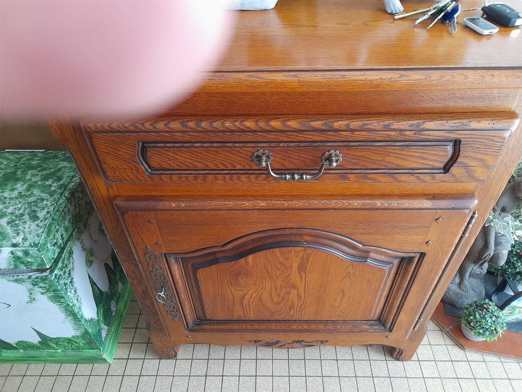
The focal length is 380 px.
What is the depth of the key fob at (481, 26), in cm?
62.7
